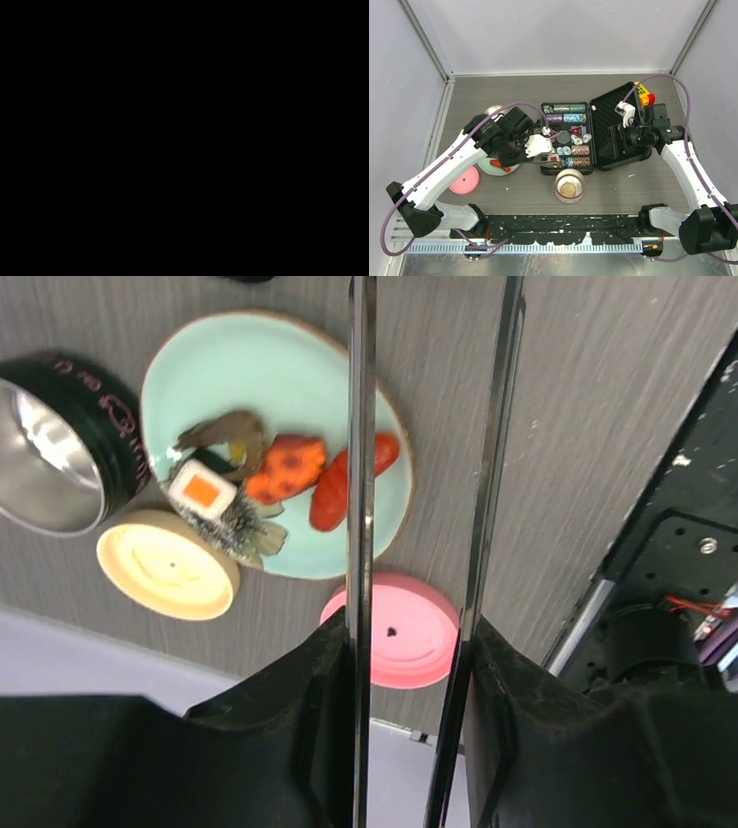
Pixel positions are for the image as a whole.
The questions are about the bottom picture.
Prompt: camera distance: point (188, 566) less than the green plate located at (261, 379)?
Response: no

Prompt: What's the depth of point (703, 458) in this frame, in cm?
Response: 29.2 cm

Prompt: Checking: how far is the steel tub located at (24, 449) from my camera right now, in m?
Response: 0.410 m

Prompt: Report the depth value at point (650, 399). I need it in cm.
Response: 28.3 cm

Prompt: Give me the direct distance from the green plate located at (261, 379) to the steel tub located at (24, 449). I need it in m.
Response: 0.215 m

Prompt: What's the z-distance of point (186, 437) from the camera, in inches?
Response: 14.3 in

